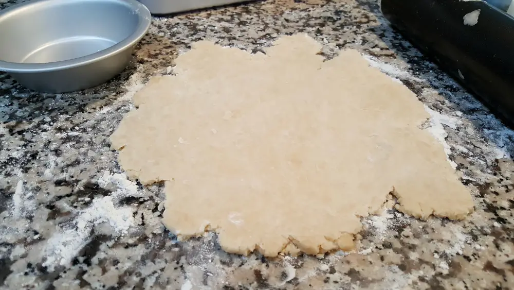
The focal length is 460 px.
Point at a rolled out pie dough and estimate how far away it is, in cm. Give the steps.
Pixel: (283, 148)
Edges: (116, 132), (450, 166)
Size in the image = sqrt((450 - 116)^2 + (166 - 132)^2) = 336 px
Physical size: about 23.5 cm
Depth = focal length * physical size / size in the image = 460 * 23.5 / 336 = 32.2 cm
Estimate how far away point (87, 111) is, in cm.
35.9
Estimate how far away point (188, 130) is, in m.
0.331
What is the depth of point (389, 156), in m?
0.317
